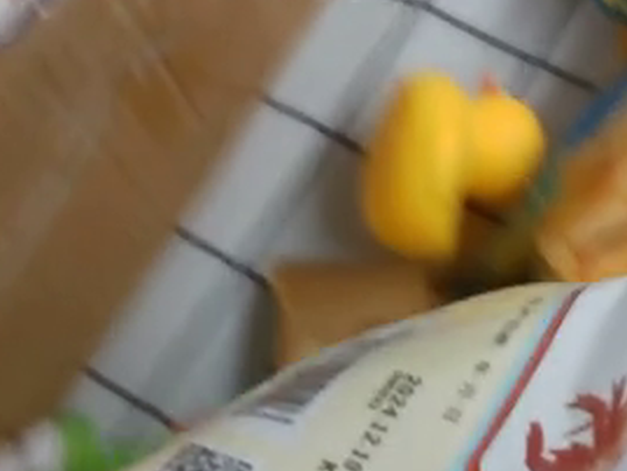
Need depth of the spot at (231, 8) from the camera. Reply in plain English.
The camera is separated from the spot at (231, 8) by 38.6 centimetres.

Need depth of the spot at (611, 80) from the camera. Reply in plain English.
The camera is separated from the spot at (611, 80) by 41.3 centimetres.

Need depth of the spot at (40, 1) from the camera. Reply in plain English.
The camera is separated from the spot at (40, 1) by 30.2 centimetres.

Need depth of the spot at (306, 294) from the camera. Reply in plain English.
The camera is separated from the spot at (306, 294) by 39.1 centimetres.

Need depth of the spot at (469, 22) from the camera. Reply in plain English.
The camera is separated from the spot at (469, 22) by 43.2 centimetres.

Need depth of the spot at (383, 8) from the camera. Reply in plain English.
The camera is separated from the spot at (383, 8) by 44.1 centimetres.

